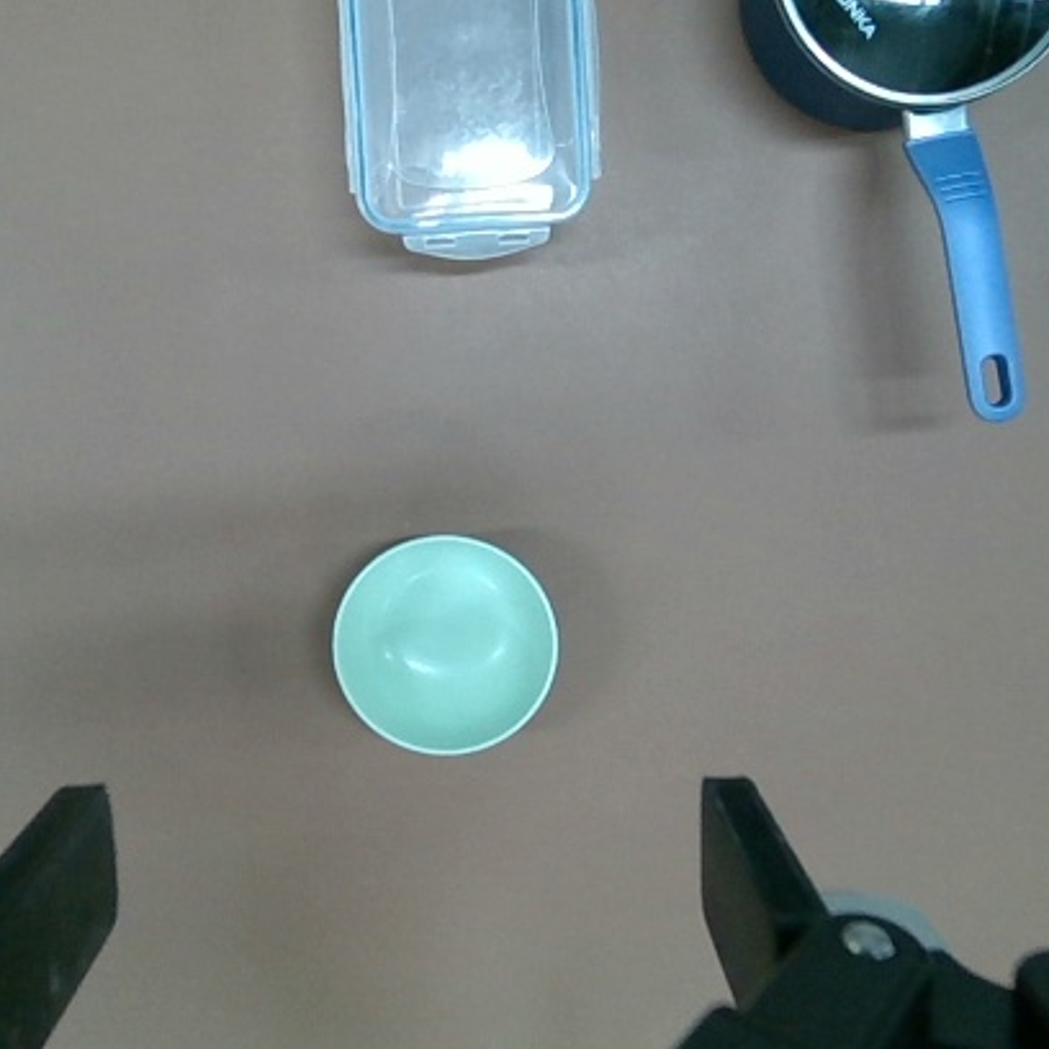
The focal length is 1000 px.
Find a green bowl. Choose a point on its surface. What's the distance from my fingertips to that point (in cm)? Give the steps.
Where the fingertips would meet: pixel (408, 798), depth: about 16.4 cm
Green bowl: pixel (448, 631), depth: about 63.6 cm
Ahead = object depth - fingertip depth = 63.6 - 16.4 = 47.2 cm
Right of the fingertips: about -0.6 cm
Down from the fingertips: about 6.5 cm
Distance = sqrt(ahead^2 + right^2 + down^2) = sqrt(47.2^2 + (-0.6)^2 + 6.5^2) = 47.6 cm
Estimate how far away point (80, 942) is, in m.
0.137
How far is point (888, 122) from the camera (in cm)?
58.1
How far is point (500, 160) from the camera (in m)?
0.559
